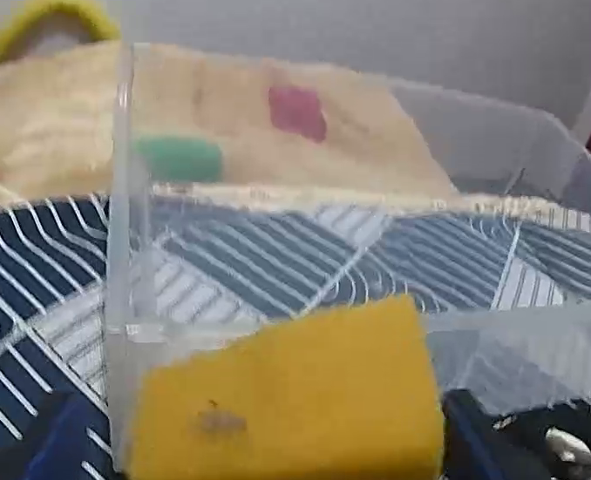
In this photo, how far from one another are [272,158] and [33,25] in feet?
4.316

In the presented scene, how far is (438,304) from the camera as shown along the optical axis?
0.256 meters

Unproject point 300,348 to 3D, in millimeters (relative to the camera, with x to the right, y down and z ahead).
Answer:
(1, 23, 112)

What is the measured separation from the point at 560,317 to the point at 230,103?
0.577ft

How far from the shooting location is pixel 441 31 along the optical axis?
1694 mm

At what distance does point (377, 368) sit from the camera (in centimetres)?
10.6

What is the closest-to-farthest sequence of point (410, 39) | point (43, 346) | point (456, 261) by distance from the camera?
point (43, 346)
point (456, 261)
point (410, 39)

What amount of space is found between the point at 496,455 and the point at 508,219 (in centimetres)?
27.4

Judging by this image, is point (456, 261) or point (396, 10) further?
point (396, 10)

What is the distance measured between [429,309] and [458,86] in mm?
1798

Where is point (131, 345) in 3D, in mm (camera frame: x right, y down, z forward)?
(-37, 24, 115)

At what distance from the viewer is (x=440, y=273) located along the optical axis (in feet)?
0.898

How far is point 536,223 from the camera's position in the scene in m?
0.318

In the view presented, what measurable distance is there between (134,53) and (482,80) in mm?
1900

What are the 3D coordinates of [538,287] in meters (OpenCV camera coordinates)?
(0.142, 0.026, 0.289)

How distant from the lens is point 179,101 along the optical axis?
24.4 centimetres

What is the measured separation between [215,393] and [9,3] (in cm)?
148.9

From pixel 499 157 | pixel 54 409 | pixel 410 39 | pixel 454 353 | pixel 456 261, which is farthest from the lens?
pixel 410 39

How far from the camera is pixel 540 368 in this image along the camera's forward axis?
0.608 feet

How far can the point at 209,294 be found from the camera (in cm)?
22.1

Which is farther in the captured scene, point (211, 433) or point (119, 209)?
point (119, 209)

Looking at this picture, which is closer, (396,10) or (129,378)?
(129,378)

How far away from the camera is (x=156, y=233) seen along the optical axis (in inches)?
9.63
